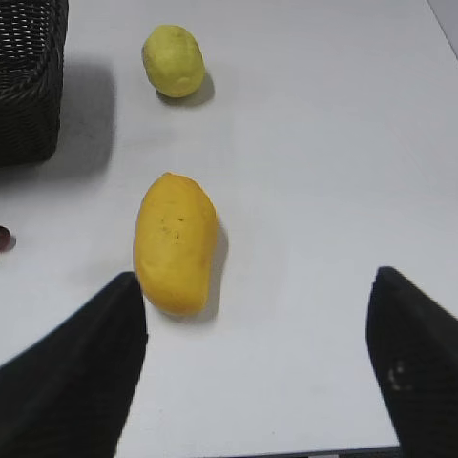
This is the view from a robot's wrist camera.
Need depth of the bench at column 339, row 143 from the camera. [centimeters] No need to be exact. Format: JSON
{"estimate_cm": 43}
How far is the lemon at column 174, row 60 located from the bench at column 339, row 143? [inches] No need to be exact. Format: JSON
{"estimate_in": 7}
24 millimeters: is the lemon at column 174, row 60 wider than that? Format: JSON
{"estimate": true}
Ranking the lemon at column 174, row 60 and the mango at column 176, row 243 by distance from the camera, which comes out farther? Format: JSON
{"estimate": "lemon"}
